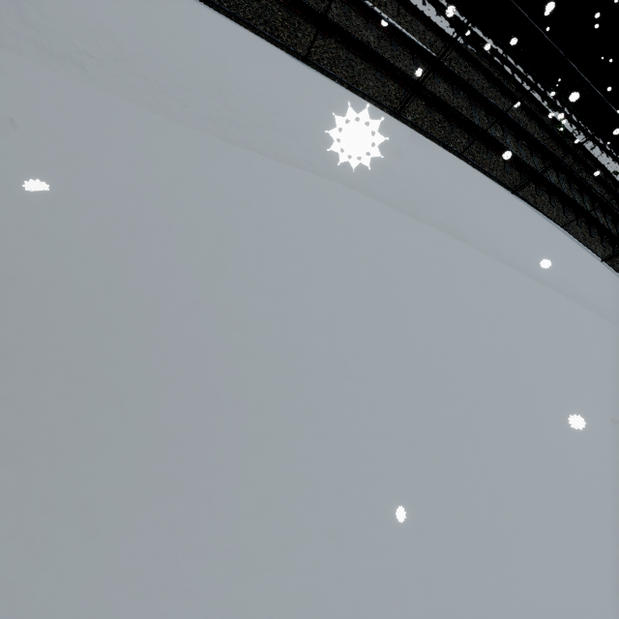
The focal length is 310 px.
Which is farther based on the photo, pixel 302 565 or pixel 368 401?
pixel 368 401

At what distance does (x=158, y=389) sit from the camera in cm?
205

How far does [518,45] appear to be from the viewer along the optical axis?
16562 mm

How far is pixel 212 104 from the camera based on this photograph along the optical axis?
12.1 ft

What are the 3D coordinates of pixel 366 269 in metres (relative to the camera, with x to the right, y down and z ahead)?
(0.65, -0.46, 3.54)

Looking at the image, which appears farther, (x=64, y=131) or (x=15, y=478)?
(x=64, y=131)

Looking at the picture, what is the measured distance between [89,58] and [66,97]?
963 millimetres

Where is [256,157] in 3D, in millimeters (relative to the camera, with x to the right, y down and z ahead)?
(-584, -1689, 3432)

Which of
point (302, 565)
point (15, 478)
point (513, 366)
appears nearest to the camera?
point (15, 478)

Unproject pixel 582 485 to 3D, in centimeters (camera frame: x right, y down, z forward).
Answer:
(338, 217, 382)

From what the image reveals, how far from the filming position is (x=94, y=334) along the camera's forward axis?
79.0 inches

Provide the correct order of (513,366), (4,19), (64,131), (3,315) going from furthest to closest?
1. (513,366)
2. (4,19)
3. (64,131)
4. (3,315)

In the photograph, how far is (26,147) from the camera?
2.28 metres

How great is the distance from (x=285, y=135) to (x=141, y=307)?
311 cm

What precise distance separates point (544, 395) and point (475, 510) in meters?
2.25

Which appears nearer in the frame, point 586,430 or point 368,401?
point 368,401

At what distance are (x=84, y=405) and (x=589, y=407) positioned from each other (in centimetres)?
636

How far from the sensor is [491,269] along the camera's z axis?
5.00 meters

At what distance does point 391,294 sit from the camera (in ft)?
11.7

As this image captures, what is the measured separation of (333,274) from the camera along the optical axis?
3.26m

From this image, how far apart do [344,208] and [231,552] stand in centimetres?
345

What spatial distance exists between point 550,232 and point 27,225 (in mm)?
9883

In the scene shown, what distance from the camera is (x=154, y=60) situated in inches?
137
